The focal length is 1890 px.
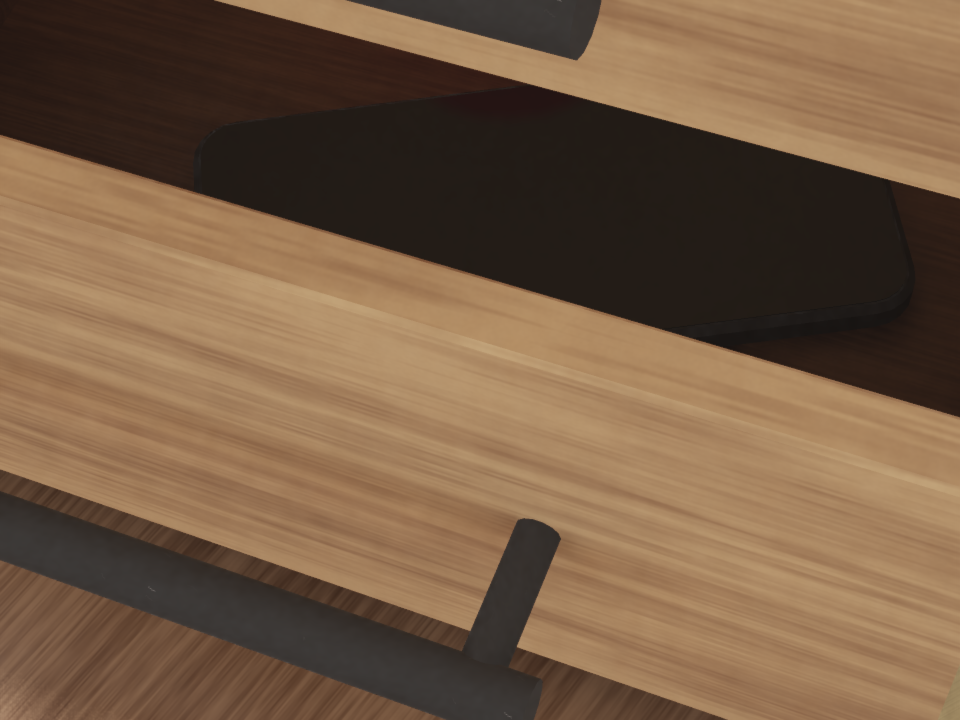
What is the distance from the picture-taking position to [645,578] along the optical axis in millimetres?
312

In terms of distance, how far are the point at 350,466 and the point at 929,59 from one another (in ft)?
0.424

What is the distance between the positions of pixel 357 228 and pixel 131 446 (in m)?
0.079

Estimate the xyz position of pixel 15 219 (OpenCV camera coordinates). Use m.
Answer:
(-0.072, -0.022, 0.291)

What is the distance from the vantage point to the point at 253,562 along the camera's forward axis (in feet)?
1.294

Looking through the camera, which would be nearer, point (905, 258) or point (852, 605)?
point (852, 605)

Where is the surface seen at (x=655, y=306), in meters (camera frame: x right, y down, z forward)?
(0.036, -0.011, 0.388)

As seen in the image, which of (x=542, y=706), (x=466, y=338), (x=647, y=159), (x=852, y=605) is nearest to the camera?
(x=466, y=338)

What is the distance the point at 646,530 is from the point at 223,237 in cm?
8.0

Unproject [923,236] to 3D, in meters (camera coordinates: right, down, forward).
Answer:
(0.095, -0.026, 0.402)

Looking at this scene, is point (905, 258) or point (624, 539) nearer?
point (624, 539)

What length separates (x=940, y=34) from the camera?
0.747 feet

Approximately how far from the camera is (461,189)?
0.406 m

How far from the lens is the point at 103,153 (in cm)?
42.8

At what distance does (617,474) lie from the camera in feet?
0.935

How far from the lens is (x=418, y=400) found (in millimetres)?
290

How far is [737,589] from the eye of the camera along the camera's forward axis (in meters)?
0.302

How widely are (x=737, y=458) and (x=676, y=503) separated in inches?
0.84

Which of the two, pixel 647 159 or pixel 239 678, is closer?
pixel 239 678

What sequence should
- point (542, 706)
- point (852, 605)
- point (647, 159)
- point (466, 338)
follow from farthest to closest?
1. point (647, 159)
2. point (542, 706)
3. point (852, 605)
4. point (466, 338)

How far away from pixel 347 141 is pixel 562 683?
5.02 inches

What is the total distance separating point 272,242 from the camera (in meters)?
0.281
